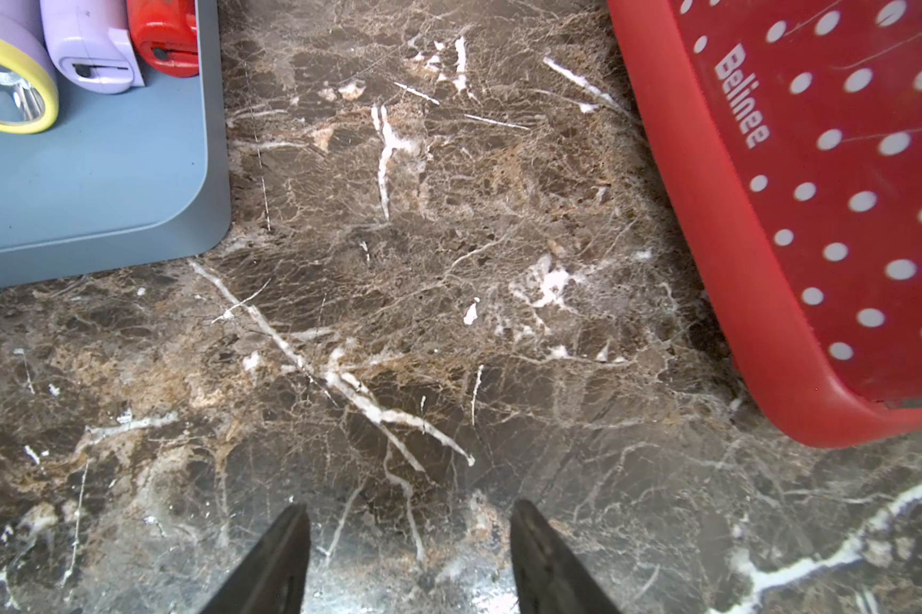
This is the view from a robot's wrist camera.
**Question:** Before grasping the red flashlight, what lateral and vertical alignment move is needed, in mm? Return JSON. Positive means right and up.
**Answer:** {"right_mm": -131, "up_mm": 129}

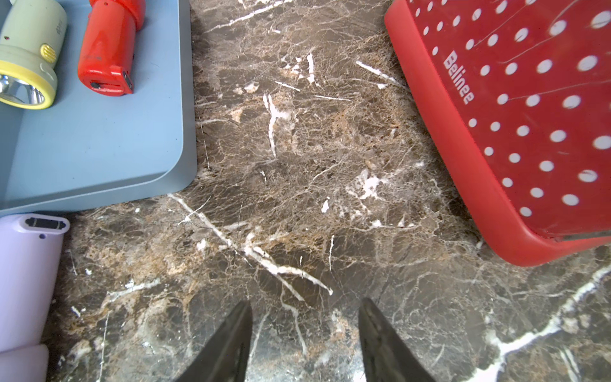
**Question:** Before grasping the red flashlight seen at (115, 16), what lateral and vertical alignment move is needed, in mm? Return JSON. Use signs: + is right and up.
**Answer:** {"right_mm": -193, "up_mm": 137}

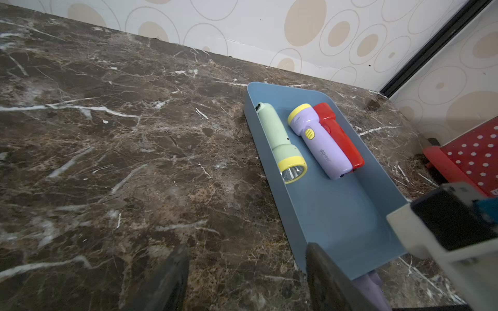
**Question:** Before grasping the lilac torch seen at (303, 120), what lateral and vertical alignment move is needed, in mm? Return JSON. Positive means right and up.
**Answer:** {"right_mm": 92, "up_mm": 7}

